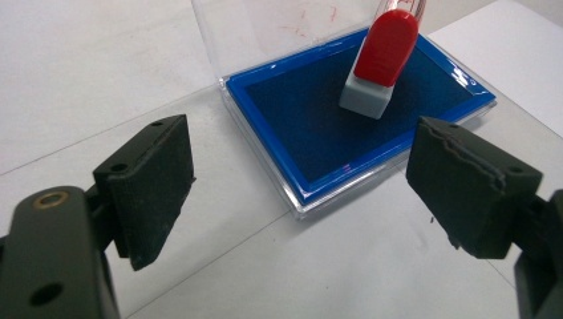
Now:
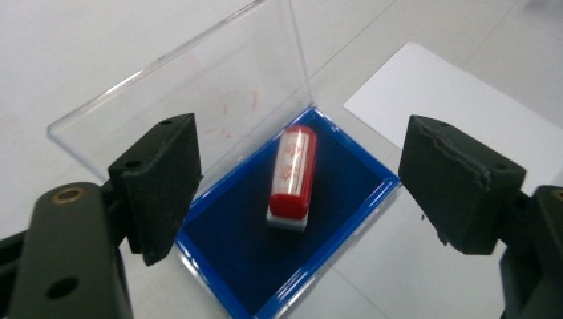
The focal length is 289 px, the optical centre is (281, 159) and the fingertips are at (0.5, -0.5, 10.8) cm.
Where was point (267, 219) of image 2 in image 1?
[345, 89]
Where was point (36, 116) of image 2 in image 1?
out of view
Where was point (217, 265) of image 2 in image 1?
[276, 127]
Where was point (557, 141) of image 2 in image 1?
out of view
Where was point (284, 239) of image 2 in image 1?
[355, 122]
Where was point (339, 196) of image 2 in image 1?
[421, 98]
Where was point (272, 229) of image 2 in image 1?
[344, 109]
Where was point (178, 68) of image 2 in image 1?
out of view
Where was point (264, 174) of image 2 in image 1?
[340, 63]
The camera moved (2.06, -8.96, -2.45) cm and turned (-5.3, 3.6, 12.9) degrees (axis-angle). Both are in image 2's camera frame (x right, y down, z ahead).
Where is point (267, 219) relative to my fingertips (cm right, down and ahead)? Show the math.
In image 1: (345, 89)
Lens distortion: small
With the camera's turn undone = (345, 89) rotated by (5.3, -3.6, -12.9) degrees = (307, 50)
Disparity in y = 50 - 219 = -169 px
Pixels from centre = 50 - 159 = -109 px
Depth = (focal length * move down - pixels from centre * move ahead) / disparity = (289 * (-8.96) - (-109) * (-2.45)) / (-169) = (-2589.44 - 267.05) / (-169) = -2856.49 / (-169) = 16.9 cm
Right of the camera = (x - centre x) * depth / focal length = (267 - 281) * 16.9 / 289 = -0.8 cm
Down from the camera = (y - centre y) * depth / focal length = (219 - 159) * 16.9 / 289 = 3.5 cm
Offset = (right, down, depth) - fingertips = (-0.8, 3.5, 16.9) - (0.5, -0.5, 10.8) = (-1.3, 4.0, 6.1) cm
Between the fingers? no
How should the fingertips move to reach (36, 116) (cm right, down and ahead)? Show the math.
In image 1: out of view, so can't triangulate
Depth: about 22.8 cm
Right of the camera: about -19.6 cm
Down from the camera: about -3.5 cm
Offset = (right, down, depth) - fingertips = (-19.6, -3.5, 22.8) - (0.5, -0.5, 10.8) = (-20.1, -3.0, 12.0) cm
Between the fingers? no
